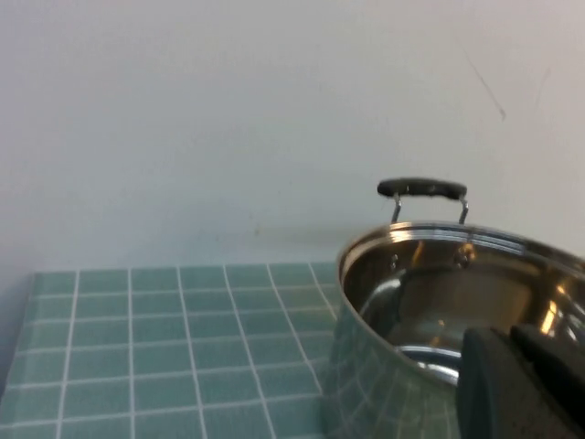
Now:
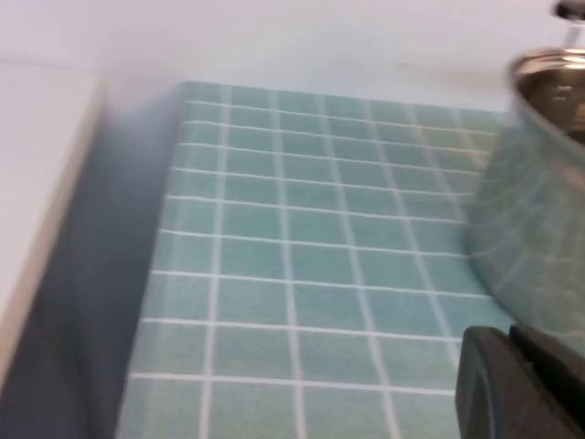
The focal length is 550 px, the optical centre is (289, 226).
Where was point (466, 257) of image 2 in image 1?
[323, 436]
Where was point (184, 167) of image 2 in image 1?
[21, 383]
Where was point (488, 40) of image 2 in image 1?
[326, 202]
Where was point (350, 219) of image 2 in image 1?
[206, 413]
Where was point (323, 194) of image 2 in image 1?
[177, 387]
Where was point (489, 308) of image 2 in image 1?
out of view
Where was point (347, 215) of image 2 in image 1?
[203, 409]
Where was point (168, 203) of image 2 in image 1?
[0, 434]
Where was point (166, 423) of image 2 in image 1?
out of view
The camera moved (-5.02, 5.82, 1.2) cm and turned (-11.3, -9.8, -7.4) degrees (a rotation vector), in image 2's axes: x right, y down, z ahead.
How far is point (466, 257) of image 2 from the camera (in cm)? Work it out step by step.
In image 1: (323, 436)
Lens distortion: small
Without the rotation = (323, 436) rotated by (11.3, 9.8, 7.4) degrees = (395, 331)
Shift in y = 331 − 257 = 74 px
Pixels from centre = 331 − 226 = 105 px
Depth = (focal length × move down − pixels from centre × move ahead) ÷ shift = (550 × 5.82 − 105 × 1.2) ÷ 74 = (3201 − 126) ÷ 74 = 3075 ÷ 74 = 41.6 cm
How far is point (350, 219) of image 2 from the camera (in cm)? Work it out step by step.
In image 1: (206, 413)
Lens distortion: small
Without the rotation = (206, 413) rotated by (11.3, 9.8, 7.4) degrees = (287, 291)
Shift in y = 291 − 219 = 72 px
Pixels from centre = 291 − 226 = 65 px
Depth = (focal length × move down − pixels from centre × move ahead) ÷ shift = (550 × 5.82 − 65 × 1.2) ÷ 72 = (3201 − 78) ÷ 72 = 3123 ÷ 72 = 43.4 cm
